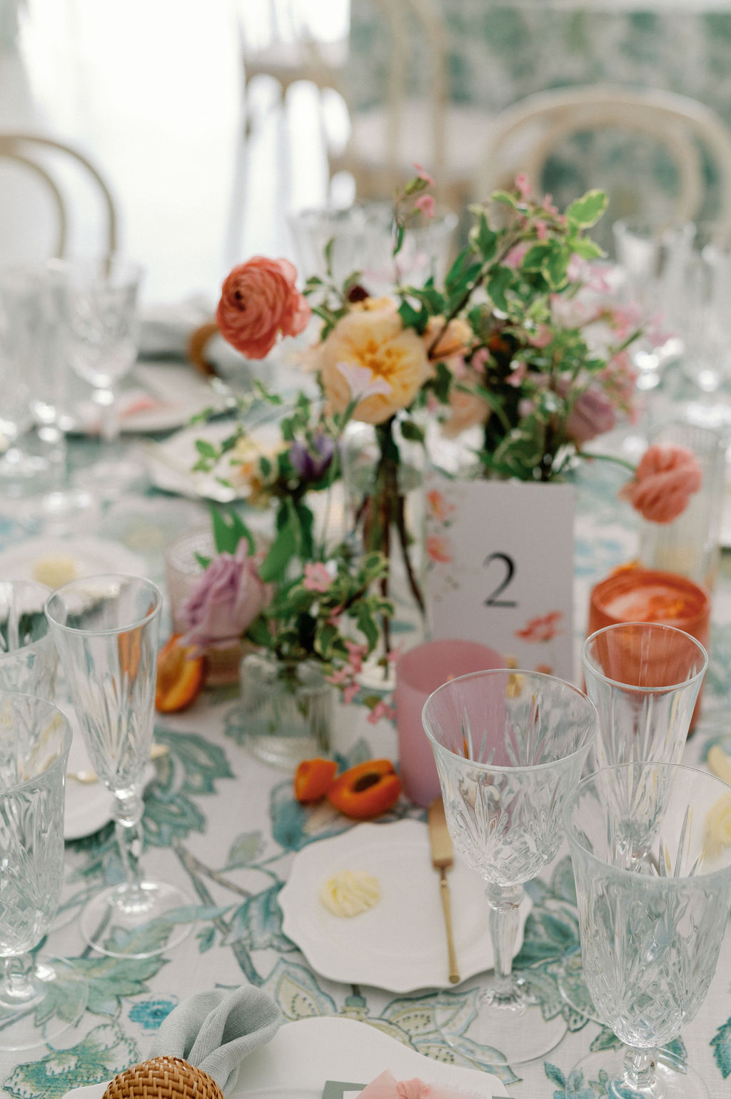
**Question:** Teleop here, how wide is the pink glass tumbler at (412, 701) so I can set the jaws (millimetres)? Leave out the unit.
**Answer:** 71

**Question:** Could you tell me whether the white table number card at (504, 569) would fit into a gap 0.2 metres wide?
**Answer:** yes

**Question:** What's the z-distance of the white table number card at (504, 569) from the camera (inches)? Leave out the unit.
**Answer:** 44.6

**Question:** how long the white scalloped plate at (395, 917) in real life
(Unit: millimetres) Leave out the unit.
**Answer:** 140

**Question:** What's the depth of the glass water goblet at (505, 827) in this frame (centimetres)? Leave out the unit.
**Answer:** 85.4

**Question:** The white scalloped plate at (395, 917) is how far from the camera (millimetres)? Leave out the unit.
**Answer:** 963

